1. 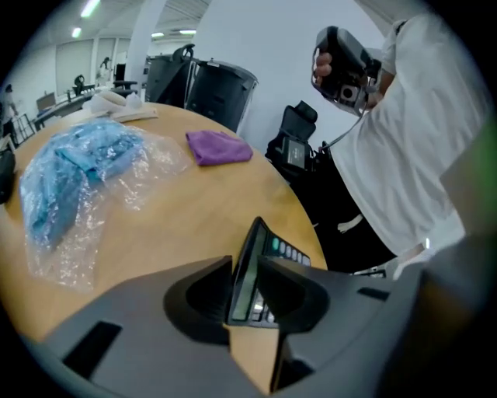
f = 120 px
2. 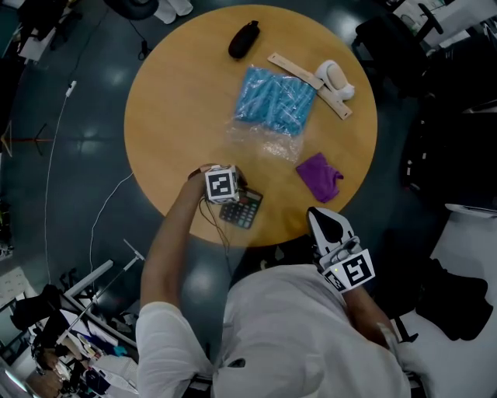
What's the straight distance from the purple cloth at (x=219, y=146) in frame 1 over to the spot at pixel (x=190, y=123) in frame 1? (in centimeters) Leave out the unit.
17.7
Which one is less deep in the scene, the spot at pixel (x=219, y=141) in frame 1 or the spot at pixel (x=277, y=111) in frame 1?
spot at pixel (x=219, y=141) in frame 1
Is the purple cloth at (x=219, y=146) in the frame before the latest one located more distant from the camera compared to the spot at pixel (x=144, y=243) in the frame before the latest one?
Yes.
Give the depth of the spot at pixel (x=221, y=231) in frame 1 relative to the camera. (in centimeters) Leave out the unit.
16.2
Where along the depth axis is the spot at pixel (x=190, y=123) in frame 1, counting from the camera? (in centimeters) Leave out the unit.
30.5
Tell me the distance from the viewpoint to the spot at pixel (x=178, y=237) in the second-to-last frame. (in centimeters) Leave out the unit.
13.0
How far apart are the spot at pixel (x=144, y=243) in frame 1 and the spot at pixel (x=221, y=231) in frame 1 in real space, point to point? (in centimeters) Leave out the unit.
10.1
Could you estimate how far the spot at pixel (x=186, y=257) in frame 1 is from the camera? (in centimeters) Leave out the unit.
12.2
